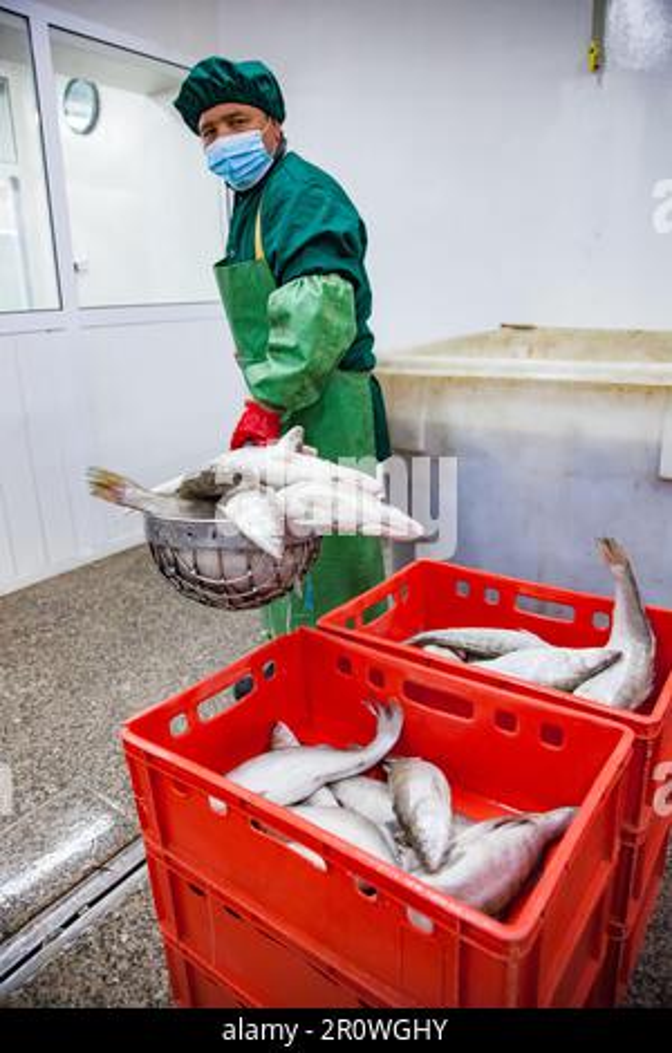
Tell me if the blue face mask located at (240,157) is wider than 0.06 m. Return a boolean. true
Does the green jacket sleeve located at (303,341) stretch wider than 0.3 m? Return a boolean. false
